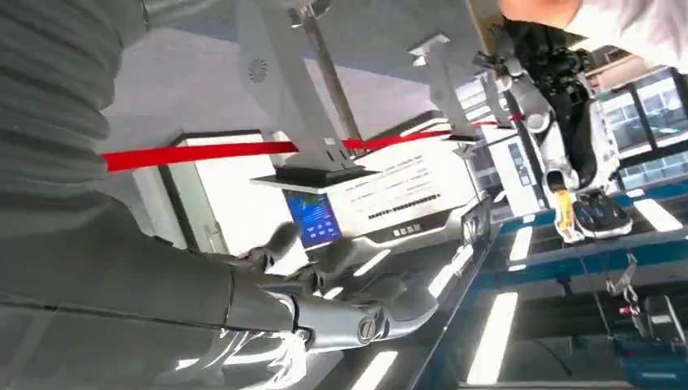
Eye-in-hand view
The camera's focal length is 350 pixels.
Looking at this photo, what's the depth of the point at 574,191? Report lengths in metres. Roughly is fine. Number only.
1.6
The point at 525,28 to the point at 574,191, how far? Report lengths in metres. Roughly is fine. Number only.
0.8
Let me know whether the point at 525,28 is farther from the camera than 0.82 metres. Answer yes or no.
Yes.
